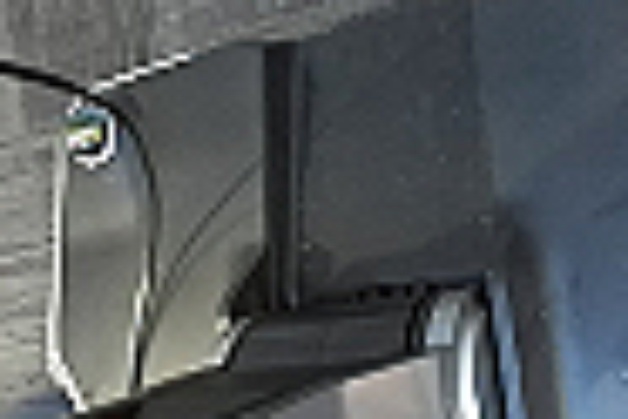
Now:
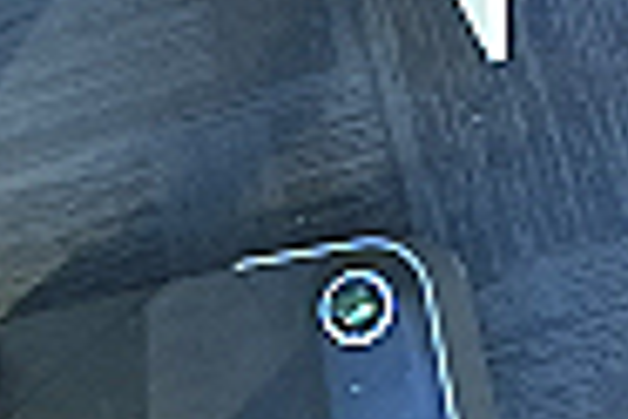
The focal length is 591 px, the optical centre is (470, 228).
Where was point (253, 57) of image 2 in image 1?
out of view
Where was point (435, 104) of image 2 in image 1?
out of view
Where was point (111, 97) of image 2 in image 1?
out of view
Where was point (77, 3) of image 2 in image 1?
out of view
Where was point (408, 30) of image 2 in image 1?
out of view
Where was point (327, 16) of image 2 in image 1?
out of view
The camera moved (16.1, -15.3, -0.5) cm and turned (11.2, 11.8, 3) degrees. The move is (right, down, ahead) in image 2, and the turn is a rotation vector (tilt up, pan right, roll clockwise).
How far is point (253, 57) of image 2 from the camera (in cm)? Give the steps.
In image 1: out of view, so can't triangulate
Depth ≈ 79.0 cm
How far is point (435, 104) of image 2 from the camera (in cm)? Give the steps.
In image 1: out of view, so can't triangulate
Depth ≈ 75.4 cm
